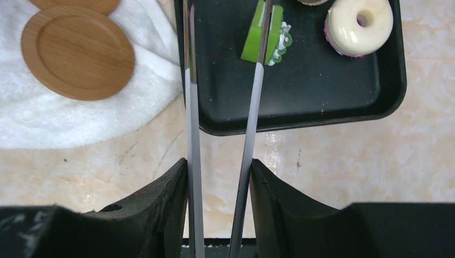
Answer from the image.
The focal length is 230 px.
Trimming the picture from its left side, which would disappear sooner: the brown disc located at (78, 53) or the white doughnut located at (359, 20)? the brown disc
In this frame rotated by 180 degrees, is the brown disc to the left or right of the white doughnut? right
